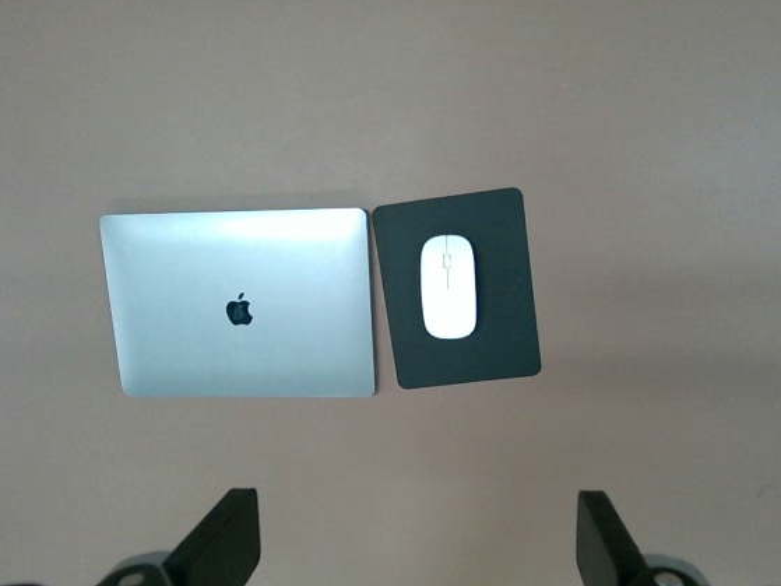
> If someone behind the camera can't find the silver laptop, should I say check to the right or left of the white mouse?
left
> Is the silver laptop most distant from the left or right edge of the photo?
right
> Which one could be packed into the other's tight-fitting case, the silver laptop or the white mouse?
the white mouse
